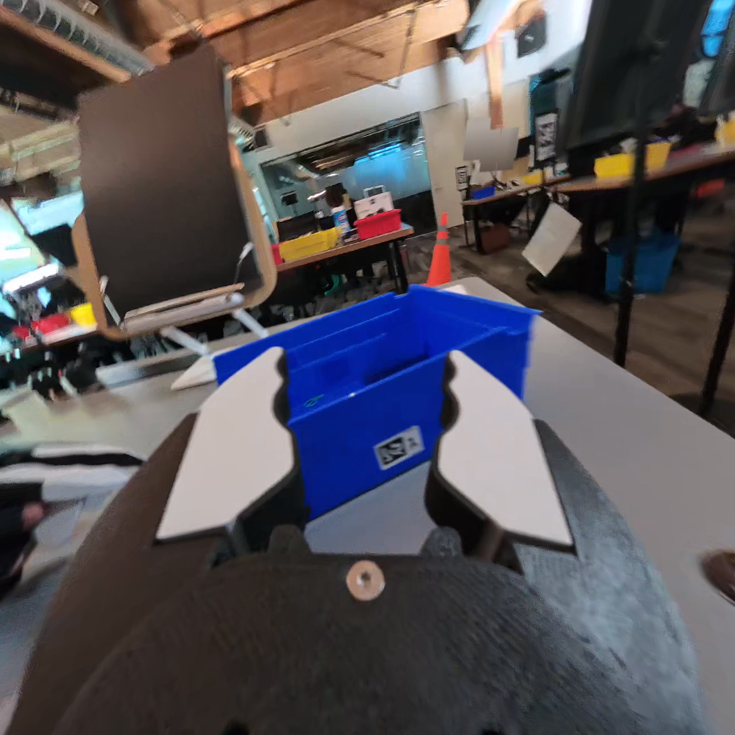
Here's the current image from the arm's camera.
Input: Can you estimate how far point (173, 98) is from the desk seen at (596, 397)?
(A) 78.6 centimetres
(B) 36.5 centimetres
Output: A
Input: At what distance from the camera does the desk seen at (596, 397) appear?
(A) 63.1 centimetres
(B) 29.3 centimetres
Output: B
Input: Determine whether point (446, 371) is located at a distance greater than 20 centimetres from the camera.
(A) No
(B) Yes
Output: A
